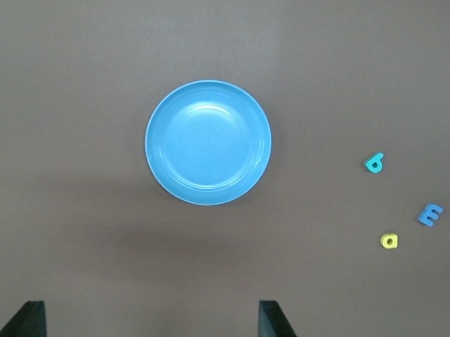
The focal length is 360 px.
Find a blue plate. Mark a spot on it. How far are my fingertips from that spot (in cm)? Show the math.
Where the fingertips would meet: at (153, 309), depth ~ 16.4 cm
Blue plate: at (209, 138), depth ~ 58.1 cm
Ahead = object depth - fingertip depth = 58.1 - 16.4 = 41.7 cm
Right of the fingertips ~ 6.3 cm
Down from the fingertips ~ -11.7 cm
Total distance = sqrt(ahead**2 + right**2 + down**2) = sqrt(41.7**2 + 6.3**2 + (-11.7)**2) = 43.8 cm
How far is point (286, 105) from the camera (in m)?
0.578
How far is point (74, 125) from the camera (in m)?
0.586
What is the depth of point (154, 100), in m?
0.578
